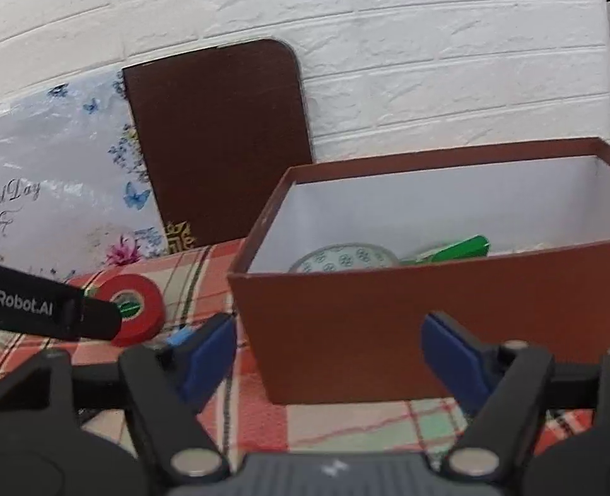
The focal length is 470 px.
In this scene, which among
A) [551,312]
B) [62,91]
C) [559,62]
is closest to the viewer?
[551,312]

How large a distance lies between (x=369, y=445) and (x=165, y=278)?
0.31 m

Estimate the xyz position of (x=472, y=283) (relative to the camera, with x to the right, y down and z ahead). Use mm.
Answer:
(82, 18, 221)

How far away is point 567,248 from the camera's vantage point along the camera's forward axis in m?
0.20

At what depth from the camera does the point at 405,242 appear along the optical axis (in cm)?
40.6

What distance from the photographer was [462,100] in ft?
1.80

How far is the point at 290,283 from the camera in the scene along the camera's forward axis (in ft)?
0.79

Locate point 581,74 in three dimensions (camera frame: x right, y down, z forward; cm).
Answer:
(38.7, -23.9, 54.3)

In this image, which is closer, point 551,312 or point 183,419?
point 183,419

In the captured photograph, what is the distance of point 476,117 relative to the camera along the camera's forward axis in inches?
22.00

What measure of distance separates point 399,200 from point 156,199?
30.2 centimetres

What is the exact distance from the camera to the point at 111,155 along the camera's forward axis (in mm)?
520

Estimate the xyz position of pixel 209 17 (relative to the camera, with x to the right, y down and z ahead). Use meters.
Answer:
(-0.114, -0.264, 0.492)

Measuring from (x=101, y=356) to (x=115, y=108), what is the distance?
288 millimetres

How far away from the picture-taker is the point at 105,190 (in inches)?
21.02

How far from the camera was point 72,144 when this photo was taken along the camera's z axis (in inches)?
20.10

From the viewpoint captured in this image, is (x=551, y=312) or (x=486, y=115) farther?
(x=486, y=115)

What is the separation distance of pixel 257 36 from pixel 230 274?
14.32 inches

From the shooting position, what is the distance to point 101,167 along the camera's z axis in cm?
52.4

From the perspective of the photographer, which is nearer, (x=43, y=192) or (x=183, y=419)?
(x=183, y=419)

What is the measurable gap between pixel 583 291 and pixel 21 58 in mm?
632

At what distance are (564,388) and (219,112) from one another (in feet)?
1.61

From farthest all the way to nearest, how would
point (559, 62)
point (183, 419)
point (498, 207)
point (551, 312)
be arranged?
1. point (559, 62)
2. point (498, 207)
3. point (551, 312)
4. point (183, 419)
